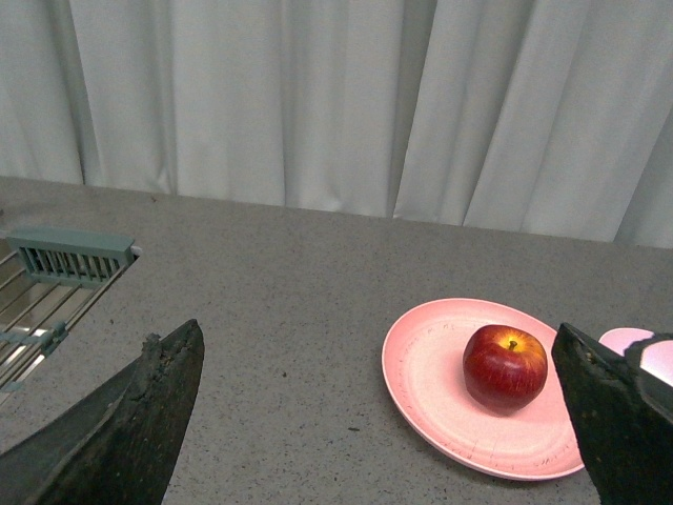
Hey, how wide's the apple at (506, 367)? Measure in cm. Roughly is fine.
Answer:
7
depth from camera for the plate at (529, 444)
Measure in cm. Roughly is fine.
Answer:
39
What is the distance between the camera and the apple at (506, 367)? Measure in cm. Roughly is fine.
Answer:
38
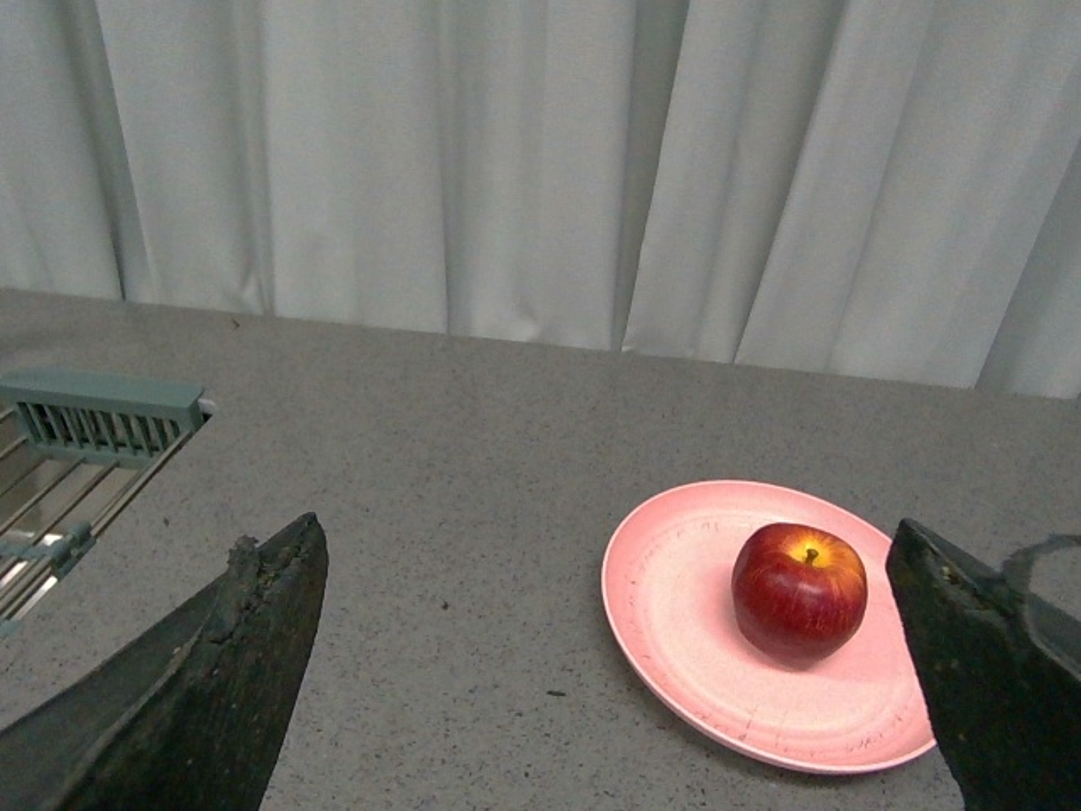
depth from camera for the apple at (798, 575)
Measure in cm. Roughly is fine.
Answer:
39
What is the distance between the camera and the plate at (847, 713)? Measure in cm. Roughly is fine.
Answer:
39
